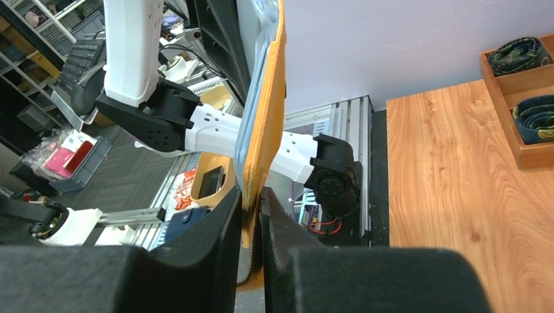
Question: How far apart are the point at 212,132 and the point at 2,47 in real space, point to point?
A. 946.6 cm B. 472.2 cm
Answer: B

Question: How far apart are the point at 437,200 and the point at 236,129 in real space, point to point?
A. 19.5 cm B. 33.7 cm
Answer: B

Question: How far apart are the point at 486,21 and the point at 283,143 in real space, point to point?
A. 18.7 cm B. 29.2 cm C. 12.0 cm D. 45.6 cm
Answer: D

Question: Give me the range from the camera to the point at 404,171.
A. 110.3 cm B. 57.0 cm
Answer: B

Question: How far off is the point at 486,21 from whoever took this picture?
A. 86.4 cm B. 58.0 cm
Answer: B

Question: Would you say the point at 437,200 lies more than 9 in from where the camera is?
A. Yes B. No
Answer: A

